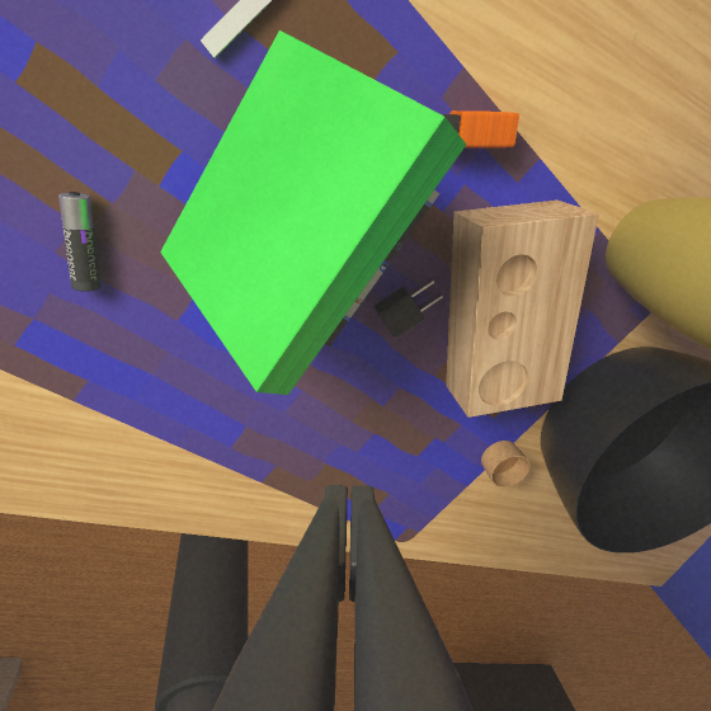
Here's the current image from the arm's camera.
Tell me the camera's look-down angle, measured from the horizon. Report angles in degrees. 59 degrees
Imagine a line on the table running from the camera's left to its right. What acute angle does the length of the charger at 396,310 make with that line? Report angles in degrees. 32 degrees
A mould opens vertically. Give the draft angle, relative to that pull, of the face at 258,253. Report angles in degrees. 30 degrees
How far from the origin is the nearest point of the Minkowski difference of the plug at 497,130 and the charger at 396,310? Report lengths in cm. 7.9 cm
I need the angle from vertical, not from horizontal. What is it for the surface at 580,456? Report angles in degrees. 6 degrees
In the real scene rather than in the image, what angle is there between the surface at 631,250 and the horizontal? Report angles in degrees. 80 degrees
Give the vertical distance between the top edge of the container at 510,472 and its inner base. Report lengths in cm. 1.5 cm
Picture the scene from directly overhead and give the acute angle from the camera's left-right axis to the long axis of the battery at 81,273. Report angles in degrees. 81 degrees
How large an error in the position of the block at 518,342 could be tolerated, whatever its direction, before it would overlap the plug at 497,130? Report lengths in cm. 3.7 cm
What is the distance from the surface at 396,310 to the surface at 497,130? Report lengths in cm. 11.6 cm
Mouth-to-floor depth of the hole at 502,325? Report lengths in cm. 0.6 cm
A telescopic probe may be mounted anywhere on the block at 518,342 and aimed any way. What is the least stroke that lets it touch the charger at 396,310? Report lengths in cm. 1.0 cm
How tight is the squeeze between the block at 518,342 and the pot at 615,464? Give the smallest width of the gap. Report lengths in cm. 2.8 cm
